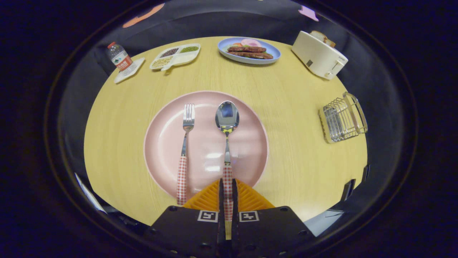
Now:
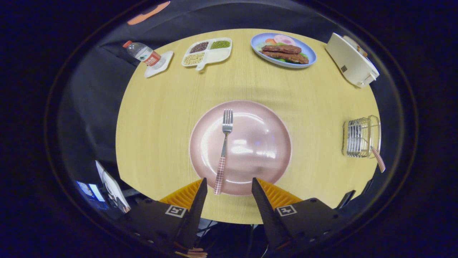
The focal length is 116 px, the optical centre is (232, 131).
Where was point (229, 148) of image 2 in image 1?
[191, 145]
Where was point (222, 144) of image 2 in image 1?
[183, 142]
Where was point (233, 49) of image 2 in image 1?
[201, 53]
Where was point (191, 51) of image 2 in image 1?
[161, 56]
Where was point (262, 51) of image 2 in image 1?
[228, 51]
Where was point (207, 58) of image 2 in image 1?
[174, 61]
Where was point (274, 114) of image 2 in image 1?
[239, 102]
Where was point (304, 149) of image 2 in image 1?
[282, 141]
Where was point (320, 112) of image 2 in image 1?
[290, 102]
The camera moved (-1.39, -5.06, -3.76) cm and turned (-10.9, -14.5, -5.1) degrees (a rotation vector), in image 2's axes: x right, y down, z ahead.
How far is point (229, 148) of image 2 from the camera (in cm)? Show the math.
In image 1: (191, 145)
Lens distortion: small
Corrected for the turn = (191, 145) rotated by (10.9, 14.5, 5.1) degrees = (222, 120)
Parallax in y = 120 - 148 = -28 px
Pixels from centre = 120 - 131 = -11 px
Depth = (focal length × move down - pixels from centre × move ahead) / parallax = (116 × (-5.06) - (-11) × (-3.76)) / (-28) = (-586.96 - 41.36) / (-28) = -628.32 / (-28) = 22.4 cm
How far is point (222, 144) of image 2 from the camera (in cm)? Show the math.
In image 1: (183, 142)
Lens distortion: small
Corrected for the turn = (183, 142) rotated by (10.9, 14.5, 5.1) degrees = (215, 117)
Parallax in y = 117 - 144 = -27 px
Pixels from centre = 117 - 131 = -14 px
Depth = (focal length × move down - pixels from centre × move ahead) / parallax = (116 × (-5.06) - (-14) × (-3.76)) / (-27) = (-586.96 - 52.64) / (-27) = -639.6 / (-27) = 23.7 cm
